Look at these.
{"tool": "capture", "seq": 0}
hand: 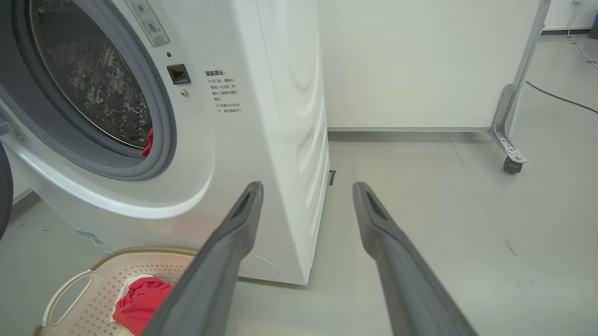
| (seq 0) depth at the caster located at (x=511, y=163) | 68.3 centimeters |
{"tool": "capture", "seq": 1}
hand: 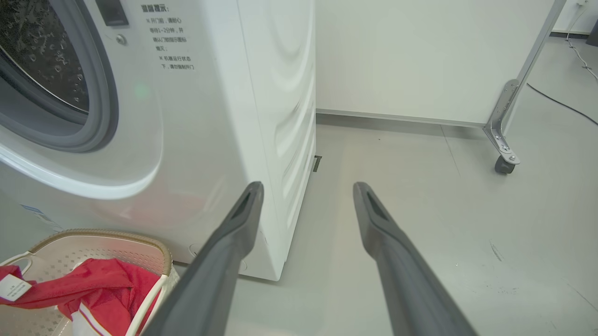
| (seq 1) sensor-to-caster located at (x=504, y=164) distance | 65.7 centimeters |
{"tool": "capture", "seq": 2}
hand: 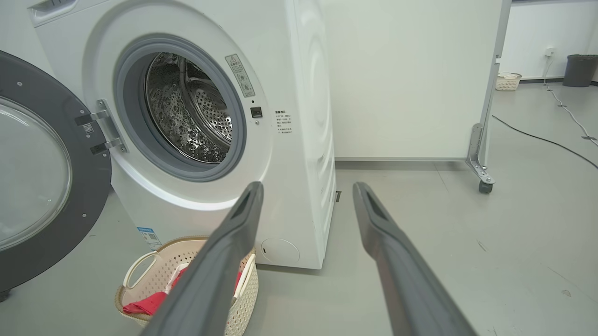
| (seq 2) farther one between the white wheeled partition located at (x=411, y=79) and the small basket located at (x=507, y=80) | the small basket |
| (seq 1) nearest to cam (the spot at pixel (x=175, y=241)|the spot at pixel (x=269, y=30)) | the spot at pixel (x=269, y=30) |
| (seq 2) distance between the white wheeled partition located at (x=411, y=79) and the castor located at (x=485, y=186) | 51.2 centimeters |
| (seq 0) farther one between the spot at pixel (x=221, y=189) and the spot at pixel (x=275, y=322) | the spot at pixel (x=275, y=322) |
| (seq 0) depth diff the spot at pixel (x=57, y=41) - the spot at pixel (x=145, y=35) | 15.2 centimeters |
